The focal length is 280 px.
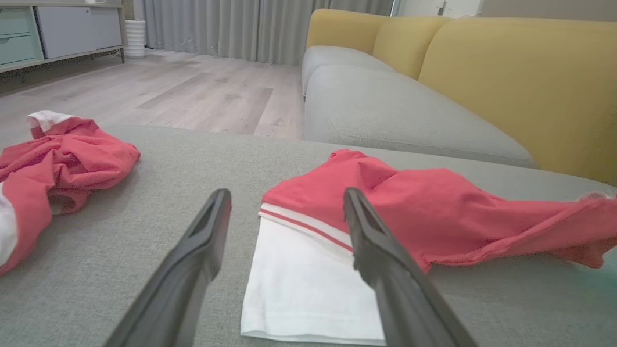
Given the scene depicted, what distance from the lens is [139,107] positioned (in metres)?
1.58

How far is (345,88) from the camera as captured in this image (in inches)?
40.05

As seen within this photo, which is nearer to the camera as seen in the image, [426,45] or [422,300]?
[422,300]

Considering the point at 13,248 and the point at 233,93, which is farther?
the point at 233,93

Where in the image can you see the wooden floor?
(193, 86)

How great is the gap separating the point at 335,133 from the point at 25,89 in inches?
82.36

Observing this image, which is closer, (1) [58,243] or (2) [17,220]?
(2) [17,220]

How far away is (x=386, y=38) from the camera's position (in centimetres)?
228.8

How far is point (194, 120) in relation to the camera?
4.929ft

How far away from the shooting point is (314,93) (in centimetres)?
121.1

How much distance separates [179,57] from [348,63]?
2370 millimetres

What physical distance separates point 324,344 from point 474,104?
3.747 feet

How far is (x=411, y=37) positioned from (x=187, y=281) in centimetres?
202.8

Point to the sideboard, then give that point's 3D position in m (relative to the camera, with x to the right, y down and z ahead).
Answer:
(2, 33), at (-1.694, -0.781, 1.357)

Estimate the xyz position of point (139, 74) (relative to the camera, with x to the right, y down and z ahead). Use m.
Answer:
(-1.415, -0.838, 2.257)

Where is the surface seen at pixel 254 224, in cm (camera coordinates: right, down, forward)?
(-5.5, 5.1, 28.2)

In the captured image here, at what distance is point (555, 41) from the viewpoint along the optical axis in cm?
79.9

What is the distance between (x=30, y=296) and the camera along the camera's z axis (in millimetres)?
187

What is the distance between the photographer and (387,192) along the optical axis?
27.7 cm
